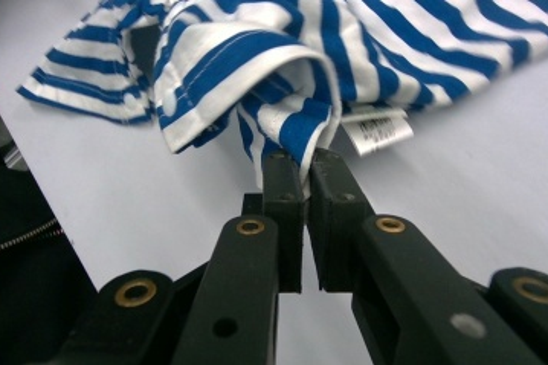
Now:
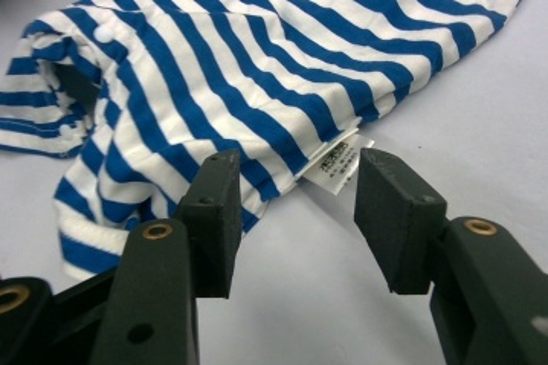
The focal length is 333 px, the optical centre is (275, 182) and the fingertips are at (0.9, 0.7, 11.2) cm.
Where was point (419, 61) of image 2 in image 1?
[475, 77]
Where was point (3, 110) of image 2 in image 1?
[66, 71]
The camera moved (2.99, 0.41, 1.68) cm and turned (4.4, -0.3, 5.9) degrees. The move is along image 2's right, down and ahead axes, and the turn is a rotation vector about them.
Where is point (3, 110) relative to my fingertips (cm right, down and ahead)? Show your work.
Same point in image 1: (66, 71)
Lens distortion: small
With the camera's turn undone = (66, 71) rotated by (-4.4, 0.3, -5.9) degrees = (64, 120)
Parallax in x = 64 − 3 = 61 px
Pixels from centre = 64 − 275 = -211 px
Depth = (focal length × move right − pixels from centre × move ahead) / parallax = (333 × 2.99 − (-211) × 1.68) / 61 = (995.67 − (-354.48)) / 61 = 1350.15 / 61 = 22.1 cm
Right of the camera ≈ -18.3 cm
Down from the camera ≈ -4.9 cm
From the fingertips = (right, down, depth) − fingertips = (-18.3, -4.9, 22.1) − (0.9, 0.7, 11.2) = (-19.2, -5.6, 10.9) cm
Between the fingers? no
